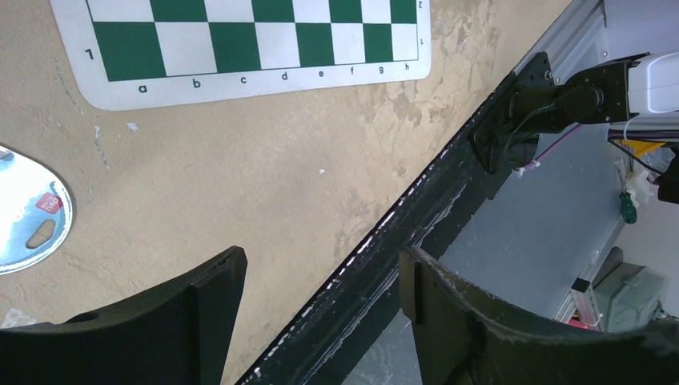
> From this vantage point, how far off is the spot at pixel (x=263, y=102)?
29.7 cm
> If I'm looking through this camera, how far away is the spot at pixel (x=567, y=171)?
62.4 cm
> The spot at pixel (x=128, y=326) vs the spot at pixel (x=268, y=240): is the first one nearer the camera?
yes
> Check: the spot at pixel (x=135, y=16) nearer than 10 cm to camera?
no
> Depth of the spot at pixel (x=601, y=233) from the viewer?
77.3 cm
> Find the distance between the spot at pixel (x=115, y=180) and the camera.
24.7 cm
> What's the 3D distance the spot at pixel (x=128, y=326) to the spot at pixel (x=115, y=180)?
22.2 cm
